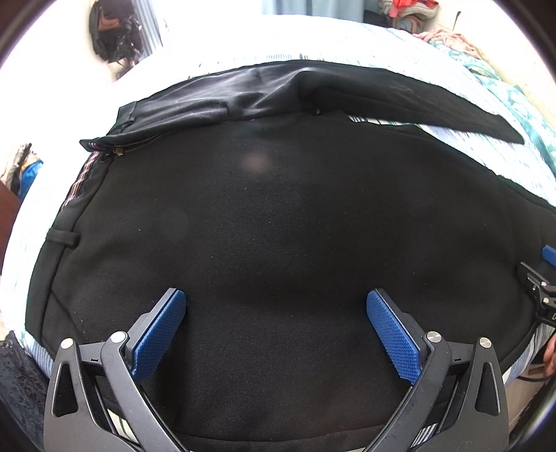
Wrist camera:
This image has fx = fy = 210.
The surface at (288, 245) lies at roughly 11.6 cm from the camera.
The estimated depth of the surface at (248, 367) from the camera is 8.7 cm.
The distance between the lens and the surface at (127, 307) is 10.1 cm.
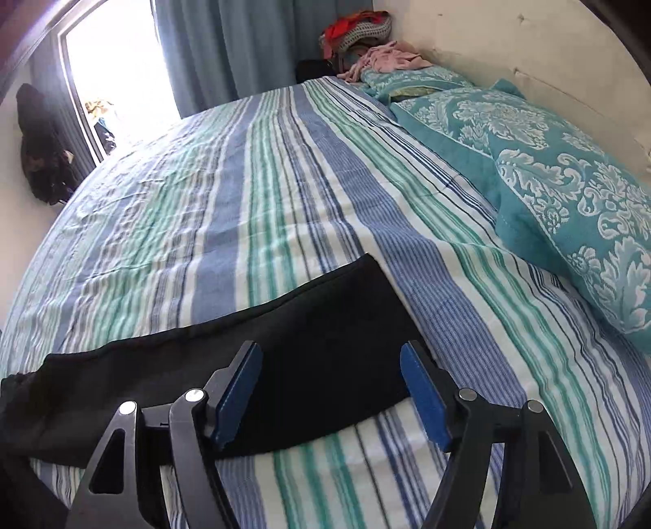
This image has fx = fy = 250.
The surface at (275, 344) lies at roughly 19.6 cm from the camera.
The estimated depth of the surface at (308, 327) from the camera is 20.4 cm.
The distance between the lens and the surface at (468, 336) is 17.8 cm.
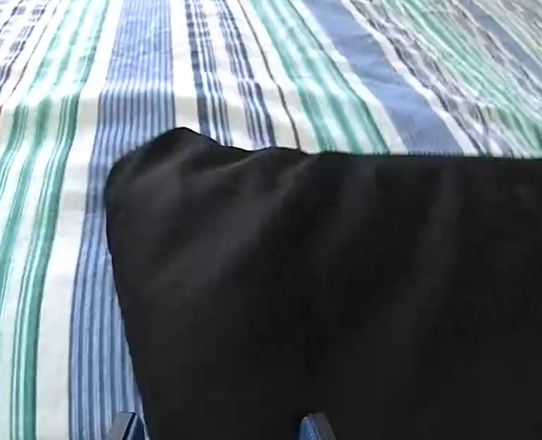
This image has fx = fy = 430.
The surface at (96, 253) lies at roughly 20.1 cm from the camera.
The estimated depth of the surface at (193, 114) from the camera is 28.3 cm.
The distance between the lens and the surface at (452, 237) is 17.7 cm.
